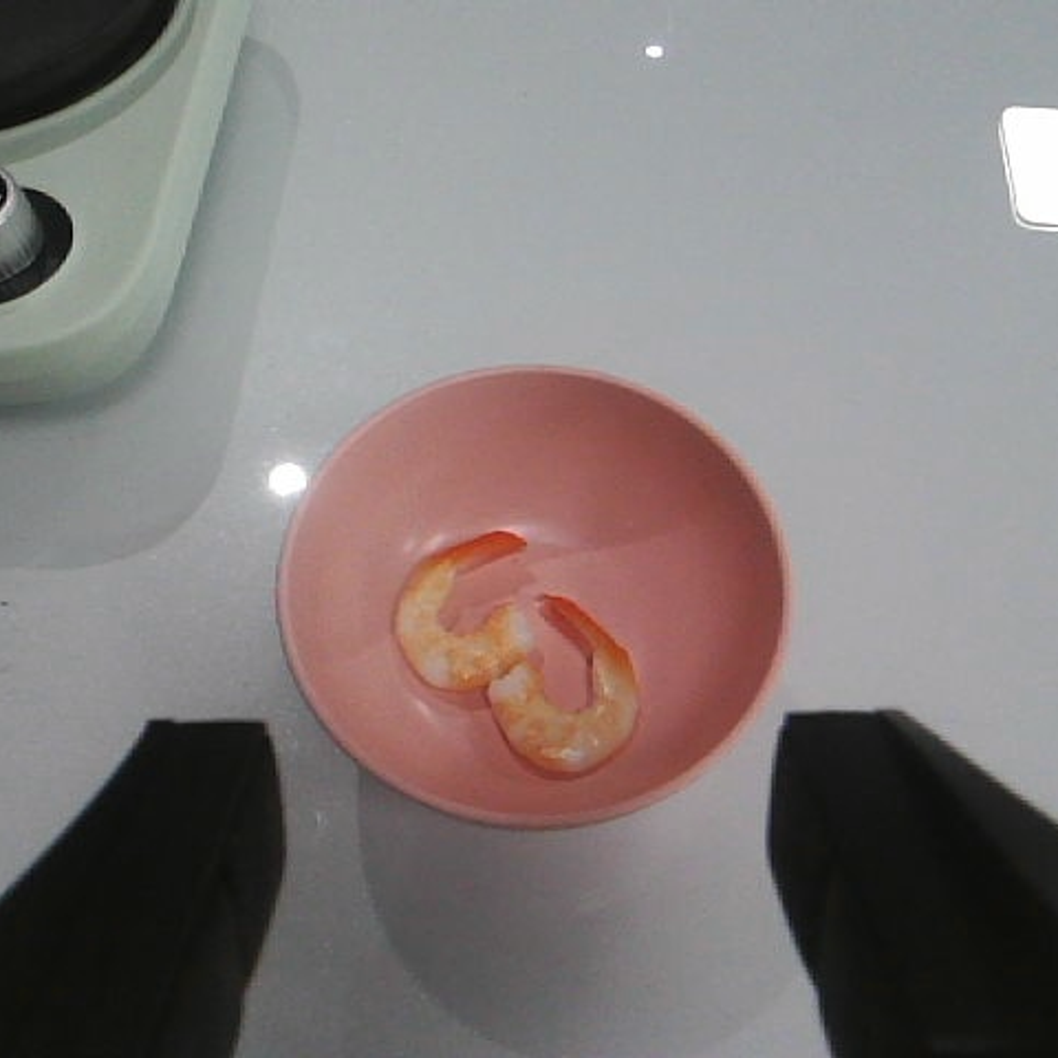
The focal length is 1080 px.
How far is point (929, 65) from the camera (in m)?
0.478
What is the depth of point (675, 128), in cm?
45.9
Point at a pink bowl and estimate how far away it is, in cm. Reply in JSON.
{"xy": [649, 527], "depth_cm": 33.3}
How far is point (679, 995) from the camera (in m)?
0.289
